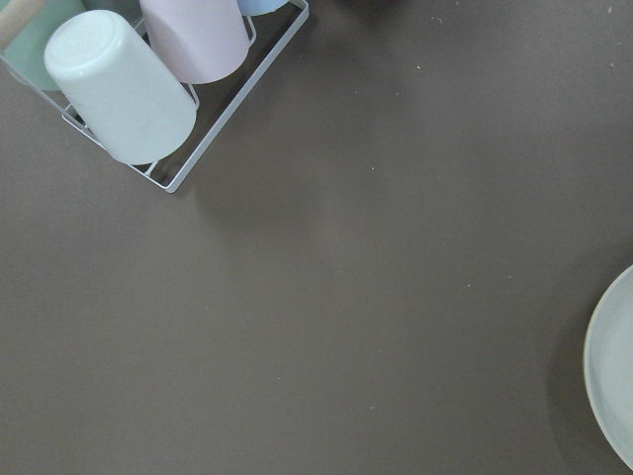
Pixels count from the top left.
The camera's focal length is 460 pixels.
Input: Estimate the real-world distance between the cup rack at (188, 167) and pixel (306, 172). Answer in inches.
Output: 4.3
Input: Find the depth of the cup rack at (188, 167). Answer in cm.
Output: 43.0
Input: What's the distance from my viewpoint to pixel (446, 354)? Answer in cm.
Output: 38.8
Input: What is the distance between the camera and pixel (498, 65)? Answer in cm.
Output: 43.6
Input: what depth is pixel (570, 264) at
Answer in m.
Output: 0.397
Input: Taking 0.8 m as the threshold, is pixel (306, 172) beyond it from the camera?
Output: no
